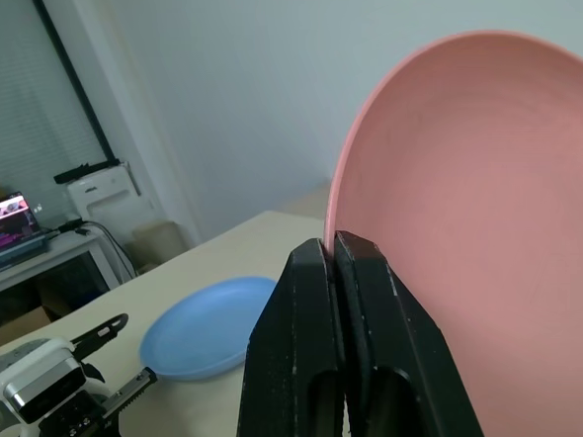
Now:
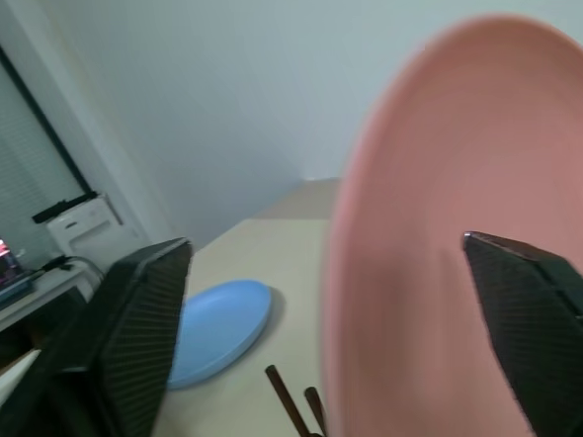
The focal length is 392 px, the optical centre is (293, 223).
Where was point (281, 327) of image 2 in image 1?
hidden
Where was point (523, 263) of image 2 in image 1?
on the gripper
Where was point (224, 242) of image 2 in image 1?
[243, 232]
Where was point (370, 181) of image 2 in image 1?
moved
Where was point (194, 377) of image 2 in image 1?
[203, 372]
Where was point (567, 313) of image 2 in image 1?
on the gripper
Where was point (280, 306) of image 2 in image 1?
hidden
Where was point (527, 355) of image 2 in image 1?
on the gripper
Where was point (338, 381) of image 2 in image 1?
moved
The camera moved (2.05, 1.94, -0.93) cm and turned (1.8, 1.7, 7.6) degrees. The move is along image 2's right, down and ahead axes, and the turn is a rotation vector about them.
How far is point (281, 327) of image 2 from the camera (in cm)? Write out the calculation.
Match in image 1: hidden, so can't triangulate
Depth ≈ 45.8 cm
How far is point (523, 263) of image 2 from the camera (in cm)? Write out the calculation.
Match in image 1: it moves with the camera, so can't triangulate
Depth ≈ 7.6 cm
